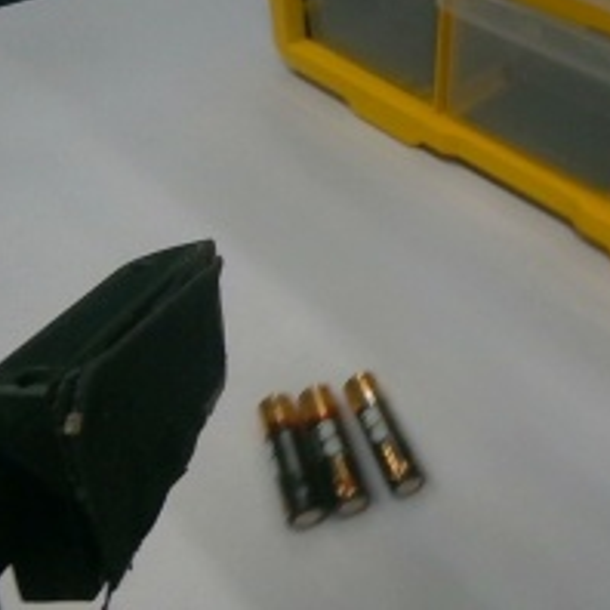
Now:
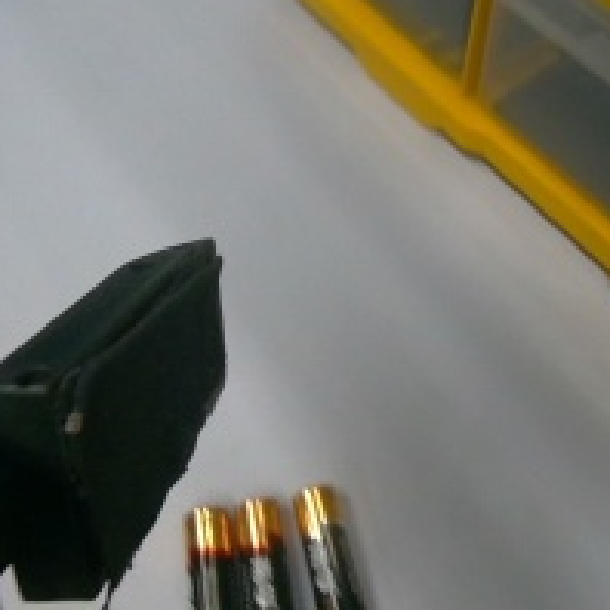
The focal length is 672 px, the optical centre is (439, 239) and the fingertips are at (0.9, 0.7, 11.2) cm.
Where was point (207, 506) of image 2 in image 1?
[276, 392]
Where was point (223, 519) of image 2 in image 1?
[290, 400]
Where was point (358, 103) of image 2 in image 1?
[354, 136]
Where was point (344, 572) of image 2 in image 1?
[393, 428]
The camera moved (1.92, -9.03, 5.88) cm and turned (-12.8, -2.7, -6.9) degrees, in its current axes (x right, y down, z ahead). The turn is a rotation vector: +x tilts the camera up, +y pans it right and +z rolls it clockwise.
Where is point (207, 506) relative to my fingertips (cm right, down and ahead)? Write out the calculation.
In image 1: (276, 392)
Lens distortion: small
Corrected for the turn = (276, 392) rotated by (12.8, 2.7, 6.9) degrees = (305, 221)
Shift in y = 221 - 506 = -285 px
Pixels from centre = 221 - 239 = -18 px
Depth = (focal length · move down - pixels from centre · move ahead) / shift = (672 · (-9.03) - (-18) · 5.88) / (-285) = (-6068.16 - (-105.84)) / (-285) = -5962.32 / (-285) = 20.9 cm
Right of the camera = (x - centre x) · depth / focal length = (207 - 439) · 20.9 / 672 = -7.2 cm
Down from the camera = (y - centre y) · depth / focal length = (506 - 239) · 20.9 / 672 = 8.3 cm
Offset = (right, down, depth) - fingertips = (-7.2, 8.3, 20.9) - (0.9, 0.7, 11.2) = (-8.1, 7.6, 9.7) cm
Between the fingers? no
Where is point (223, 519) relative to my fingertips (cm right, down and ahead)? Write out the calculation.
In image 1: (290, 400)
Lens distortion: small
Corrected for the turn = (290, 400) rotated by (12.8, 2.7, 6.9) degrees = (317, 230)
Shift in y = 230 - 519 = -289 px
Pixels from centre = 230 - 239 = -9 px
Depth = (focal length · move down - pixels from centre · move ahead) / shift = (672 · (-9.03) - (-9) · 5.88) / (-289) = (-6068.16 - (-52.92)) / (-289) = -6015.24 / (-289) = 20.8 cm
Right of the camera = (x - centre x) · depth / focal length = (223 - 439) · 20.8 / 672 = -6.7 cm
Down from the camera = (y - centre y) · depth / focal length = (519 - 239) · 20.8 / 672 = 8.7 cm
Offset = (right, down, depth) - fingertips = (-6.7, 8.7, 20.8) - (0.9, 0.7, 11.2) = (-7.6, 8.0, 9.6) cm
Between the fingers? no
